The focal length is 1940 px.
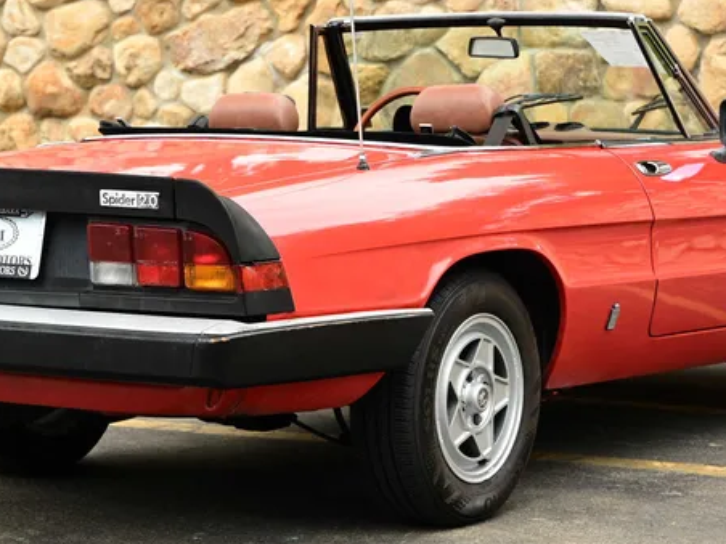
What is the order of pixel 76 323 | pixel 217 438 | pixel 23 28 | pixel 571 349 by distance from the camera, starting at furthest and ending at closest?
pixel 23 28 > pixel 217 438 > pixel 571 349 > pixel 76 323

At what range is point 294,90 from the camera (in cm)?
1197

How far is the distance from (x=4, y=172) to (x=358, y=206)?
864mm

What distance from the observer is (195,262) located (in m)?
4.45

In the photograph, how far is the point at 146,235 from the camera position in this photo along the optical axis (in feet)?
14.8

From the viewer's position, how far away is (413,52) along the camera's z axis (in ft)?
20.9

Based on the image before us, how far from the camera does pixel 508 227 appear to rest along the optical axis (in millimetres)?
5105

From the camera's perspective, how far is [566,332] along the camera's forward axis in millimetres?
5409

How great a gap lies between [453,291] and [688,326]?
49.4 inches

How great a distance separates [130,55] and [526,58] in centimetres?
673

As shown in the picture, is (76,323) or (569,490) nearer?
(76,323)

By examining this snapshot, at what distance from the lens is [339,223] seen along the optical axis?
4663mm

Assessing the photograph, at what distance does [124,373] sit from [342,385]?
576 millimetres

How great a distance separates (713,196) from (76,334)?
7.73ft

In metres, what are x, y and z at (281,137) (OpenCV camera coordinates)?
(-0.24, -0.39, 5.67)

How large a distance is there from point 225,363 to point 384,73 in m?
2.42

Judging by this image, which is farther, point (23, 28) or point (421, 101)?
point (23, 28)

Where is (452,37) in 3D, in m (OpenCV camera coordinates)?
(0.29, -0.76, 6.34)

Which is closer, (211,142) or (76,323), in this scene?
(76,323)

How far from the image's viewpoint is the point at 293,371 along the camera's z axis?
14.7 feet

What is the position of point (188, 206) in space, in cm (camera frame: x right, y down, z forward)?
(-40, -15, 443)

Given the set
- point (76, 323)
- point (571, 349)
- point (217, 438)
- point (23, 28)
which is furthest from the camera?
point (23, 28)

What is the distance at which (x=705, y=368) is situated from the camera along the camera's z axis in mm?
8223
